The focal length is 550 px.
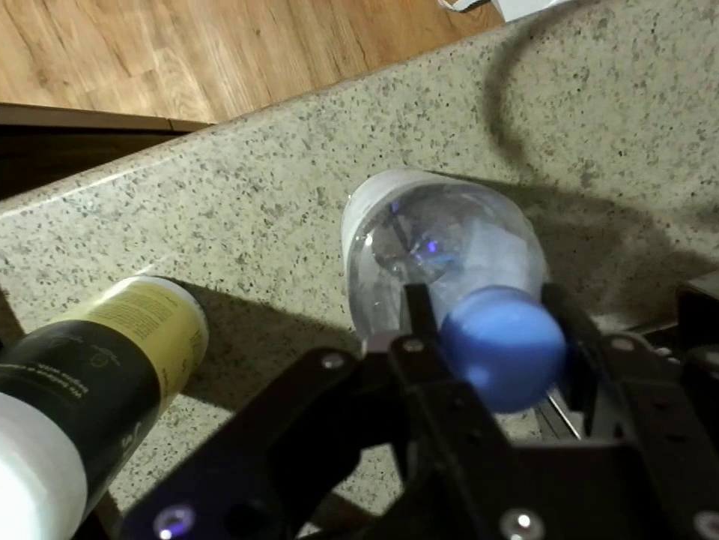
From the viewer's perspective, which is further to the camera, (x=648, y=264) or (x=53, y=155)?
(x=53, y=155)

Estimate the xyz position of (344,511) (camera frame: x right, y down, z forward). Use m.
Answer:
(-0.012, 0.194, 0.444)

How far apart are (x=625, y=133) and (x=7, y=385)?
0.390 meters

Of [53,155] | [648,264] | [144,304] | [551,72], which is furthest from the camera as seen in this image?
[53,155]

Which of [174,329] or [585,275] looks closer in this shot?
[174,329]

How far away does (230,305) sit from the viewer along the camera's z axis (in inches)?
16.08

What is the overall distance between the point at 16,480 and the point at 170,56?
1135 mm

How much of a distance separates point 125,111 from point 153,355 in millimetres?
1043

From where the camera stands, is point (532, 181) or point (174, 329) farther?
point (532, 181)

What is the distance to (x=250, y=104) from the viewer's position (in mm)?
1195

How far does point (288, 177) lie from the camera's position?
1.272 feet

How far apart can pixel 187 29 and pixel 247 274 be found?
3.121ft

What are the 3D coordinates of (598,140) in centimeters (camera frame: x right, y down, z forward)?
(16.9, -9.2, 38.0)

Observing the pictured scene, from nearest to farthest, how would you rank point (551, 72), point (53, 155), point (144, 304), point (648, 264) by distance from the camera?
point (144, 304)
point (551, 72)
point (648, 264)
point (53, 155)

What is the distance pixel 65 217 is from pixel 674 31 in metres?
0.438

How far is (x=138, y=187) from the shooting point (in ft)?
1.280

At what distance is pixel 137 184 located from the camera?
390 millimetres

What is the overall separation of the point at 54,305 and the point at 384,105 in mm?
276

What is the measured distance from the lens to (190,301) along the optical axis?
1.285 feet

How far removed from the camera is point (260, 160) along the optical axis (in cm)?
38.5

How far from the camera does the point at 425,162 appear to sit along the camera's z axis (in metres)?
0.384

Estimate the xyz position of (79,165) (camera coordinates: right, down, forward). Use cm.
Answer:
(-30.4, -11.4, 61.5)

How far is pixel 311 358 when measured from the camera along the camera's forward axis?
12.0 centimetres
